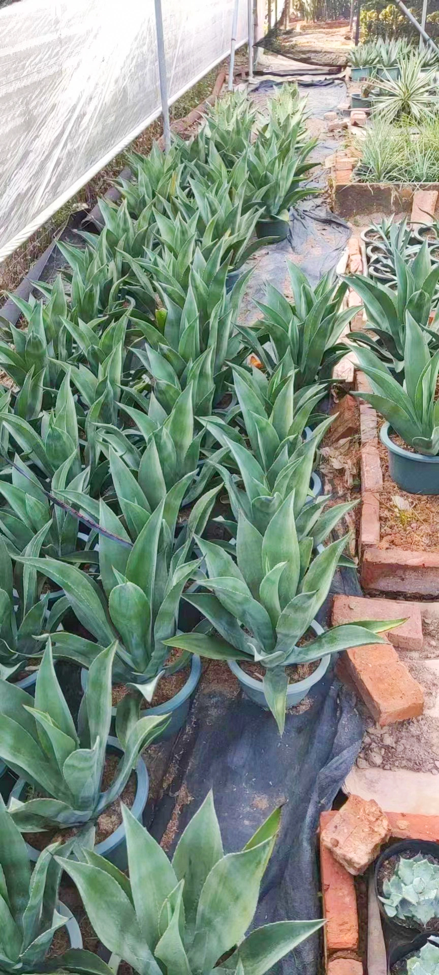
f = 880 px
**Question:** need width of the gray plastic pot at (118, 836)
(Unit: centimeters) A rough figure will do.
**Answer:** ~23 centimeters

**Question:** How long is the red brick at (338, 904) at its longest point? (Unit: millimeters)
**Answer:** ~224 millimeters

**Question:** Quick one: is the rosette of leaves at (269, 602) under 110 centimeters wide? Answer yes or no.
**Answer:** Yes

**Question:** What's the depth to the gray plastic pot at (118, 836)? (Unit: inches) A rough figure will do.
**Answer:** ~57 inches

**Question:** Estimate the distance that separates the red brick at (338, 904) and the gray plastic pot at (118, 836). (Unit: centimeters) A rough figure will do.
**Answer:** ~37 centimeters

